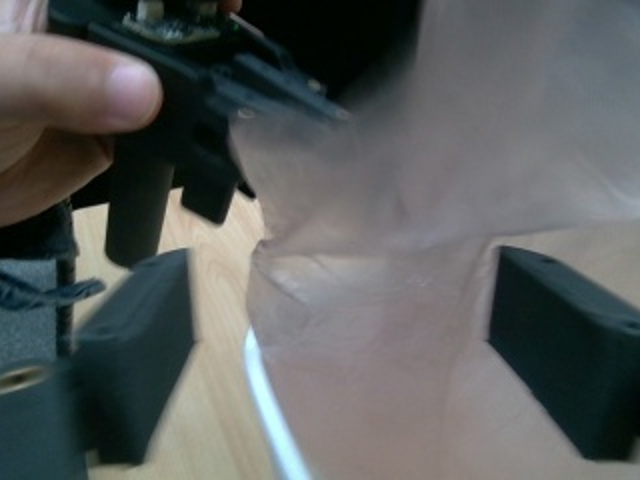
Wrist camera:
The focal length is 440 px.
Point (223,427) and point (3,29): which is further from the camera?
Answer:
Looks like point (223,427).
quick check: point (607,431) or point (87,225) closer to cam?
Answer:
Point (607,431), I think.
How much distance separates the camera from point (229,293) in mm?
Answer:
Estimated at 391 mm.
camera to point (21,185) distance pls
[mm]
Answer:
Approximately 174 mm.
